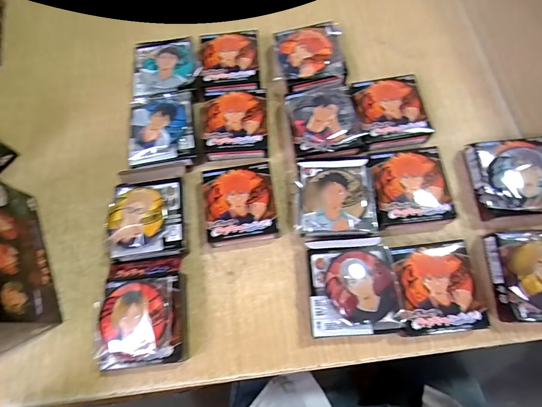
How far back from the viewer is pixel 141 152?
0.319m

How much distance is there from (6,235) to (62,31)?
292 mm

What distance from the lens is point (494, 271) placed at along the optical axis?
274 millimetres

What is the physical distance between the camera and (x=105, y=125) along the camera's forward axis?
369mm

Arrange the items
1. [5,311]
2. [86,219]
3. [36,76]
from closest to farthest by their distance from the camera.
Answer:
1. [5,311]
2. [86,219]
3. [36,76]

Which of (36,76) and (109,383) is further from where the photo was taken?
(36,76)

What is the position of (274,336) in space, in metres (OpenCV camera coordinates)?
(0.003, 0.113, 0.279)

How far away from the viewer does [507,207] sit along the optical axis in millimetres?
277

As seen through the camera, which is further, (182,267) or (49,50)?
(49,50)

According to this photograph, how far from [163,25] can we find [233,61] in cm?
14.1

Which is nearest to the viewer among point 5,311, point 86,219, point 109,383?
point 5,311

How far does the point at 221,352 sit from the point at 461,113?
33.1cm

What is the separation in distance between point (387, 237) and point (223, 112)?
0.201 m

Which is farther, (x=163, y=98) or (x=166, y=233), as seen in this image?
(x=163, y=98)

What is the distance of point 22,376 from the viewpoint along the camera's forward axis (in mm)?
278

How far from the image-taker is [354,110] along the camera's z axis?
318 millimetres

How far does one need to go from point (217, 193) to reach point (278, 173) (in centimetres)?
6.7

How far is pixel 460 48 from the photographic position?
364 millimetres

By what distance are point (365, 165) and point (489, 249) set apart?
126mm

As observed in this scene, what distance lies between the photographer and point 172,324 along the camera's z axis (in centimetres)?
26.2

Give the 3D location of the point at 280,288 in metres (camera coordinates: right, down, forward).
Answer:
(0.008, 0.075, 0.291)

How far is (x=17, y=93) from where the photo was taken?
15.10 inches

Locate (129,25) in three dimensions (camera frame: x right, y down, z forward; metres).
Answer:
(-0.179, -0.225, 0.416)
